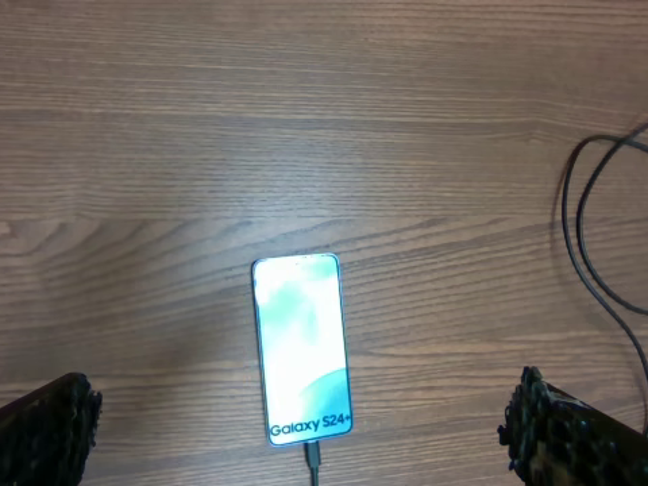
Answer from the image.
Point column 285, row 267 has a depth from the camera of 14.8 in.
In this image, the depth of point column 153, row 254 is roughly 14.0 in.
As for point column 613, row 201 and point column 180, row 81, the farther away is point column 613, row 201.
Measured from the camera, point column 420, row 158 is 16.8 in away.
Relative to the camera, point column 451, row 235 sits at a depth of 16.9 in.
